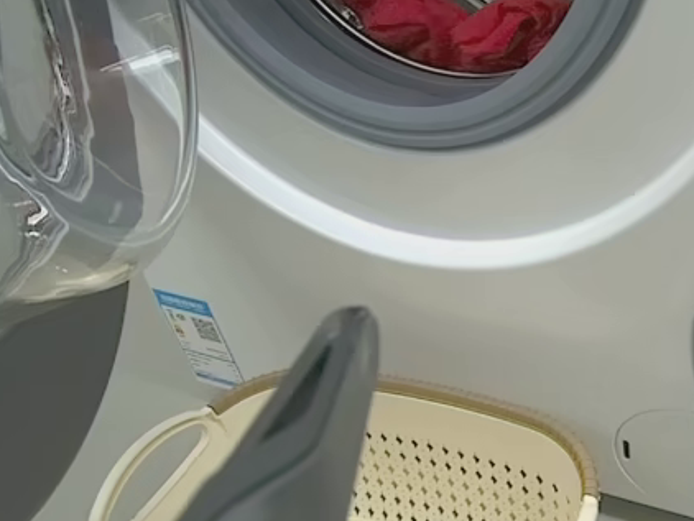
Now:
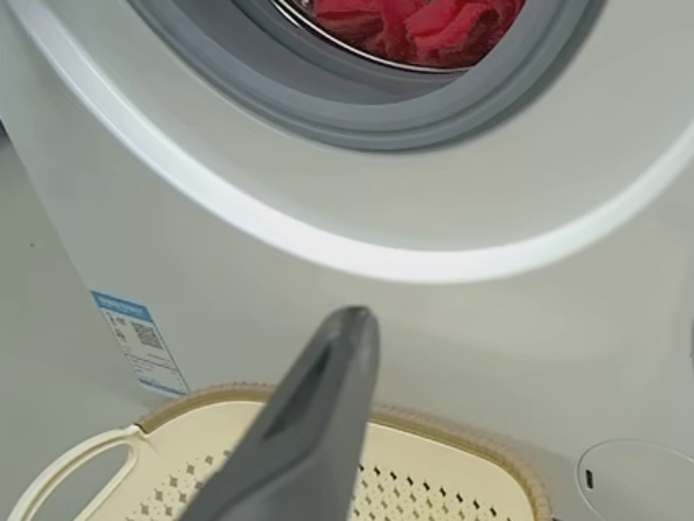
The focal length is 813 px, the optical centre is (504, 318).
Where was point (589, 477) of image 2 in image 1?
[626, 447]
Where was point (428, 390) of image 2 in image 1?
[474, 368]
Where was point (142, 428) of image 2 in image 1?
[214, 409]
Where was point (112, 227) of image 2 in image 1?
[176, 227]
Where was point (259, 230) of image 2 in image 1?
[316, 226]
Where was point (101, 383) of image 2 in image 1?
[154, 378]
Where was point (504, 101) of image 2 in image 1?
[546, 100]
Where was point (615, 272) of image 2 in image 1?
[649, 253]
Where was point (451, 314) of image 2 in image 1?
[496, 298]
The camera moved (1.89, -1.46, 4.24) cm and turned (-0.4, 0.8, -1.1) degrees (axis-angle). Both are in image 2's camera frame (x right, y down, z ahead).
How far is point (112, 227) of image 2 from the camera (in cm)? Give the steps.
In image 1: (176, 227)
Lens distortion: small
Without the rotation = (176, 227) rotated by (0.4, -0.8, 1.1) degrees = (164, 214)
Shift in x = 164 - 112 = 52 px
Pixels from centre = 164 - 504 = -340 px
Depth = (focal length · move right - pixels from centre · move ahead) / shift = (813 · 1.89 - (-340) · 4.24) / 52 = (1536.57 - (-1441.6)) / 52 = 2978.17 / 52 = 57.3 cm
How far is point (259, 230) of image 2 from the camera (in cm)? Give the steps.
In image 1: (316, 226)
Lens distortion: small
Without the rotation = (316, 226) rotated by (0.4, -0.8, 1.1) degrees = (306, 216)
Shift in x = 306 - 259 = 47 px
Pixels from centre = 306 - 504 = -198 px
Depth = (focal length · move right - pixels from centre · move ahead) / shift = (813 · 1.89 - (-198) · 4.24) / 47 = (1536.57 - (-839.52)) / 47 = 2376.09 / 47 = 50.6 cm
